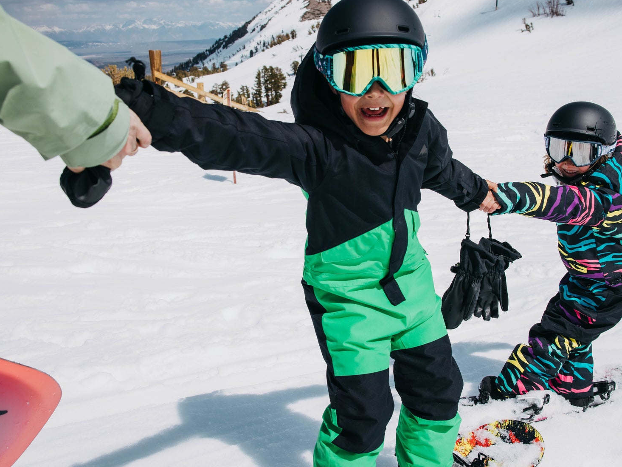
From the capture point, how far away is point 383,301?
6.20 feet

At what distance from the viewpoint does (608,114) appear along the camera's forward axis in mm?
2610

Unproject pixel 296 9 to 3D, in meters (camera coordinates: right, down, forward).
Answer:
(-2.06, -33.38, 72.47)

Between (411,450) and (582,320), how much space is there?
1.37 metres

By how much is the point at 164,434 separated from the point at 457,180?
206 centimetres

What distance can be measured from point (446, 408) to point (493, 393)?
1.19 m

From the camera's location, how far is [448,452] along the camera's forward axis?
209 cm

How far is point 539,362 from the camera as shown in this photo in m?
2.89

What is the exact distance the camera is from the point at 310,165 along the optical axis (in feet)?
5.64

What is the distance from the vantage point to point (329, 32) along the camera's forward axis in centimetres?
173

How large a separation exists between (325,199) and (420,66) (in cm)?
61

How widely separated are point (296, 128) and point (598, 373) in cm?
272

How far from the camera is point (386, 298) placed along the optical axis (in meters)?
1.90

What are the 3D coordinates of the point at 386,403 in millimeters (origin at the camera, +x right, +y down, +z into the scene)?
(299, 664, 1923)

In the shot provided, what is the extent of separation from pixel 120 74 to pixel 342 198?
28.2 meters

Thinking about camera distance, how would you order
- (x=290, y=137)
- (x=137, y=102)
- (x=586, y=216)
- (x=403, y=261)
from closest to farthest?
(x=137, y=102)
(x=290, y=137)
(x=403, y=261)
(x=586, y=216)

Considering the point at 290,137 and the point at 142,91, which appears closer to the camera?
the point at 142,91

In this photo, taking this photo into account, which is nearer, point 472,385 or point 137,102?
point 137,102

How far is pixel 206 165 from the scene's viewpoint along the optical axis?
1503 millimetres

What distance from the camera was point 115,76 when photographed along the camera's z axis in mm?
24284

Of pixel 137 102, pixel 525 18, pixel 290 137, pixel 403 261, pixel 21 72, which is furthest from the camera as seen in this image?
pixel 525 18

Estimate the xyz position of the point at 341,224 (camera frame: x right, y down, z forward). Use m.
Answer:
(0.12, -0.03, 1.82)

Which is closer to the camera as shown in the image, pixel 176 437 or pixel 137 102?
pixel 137 102
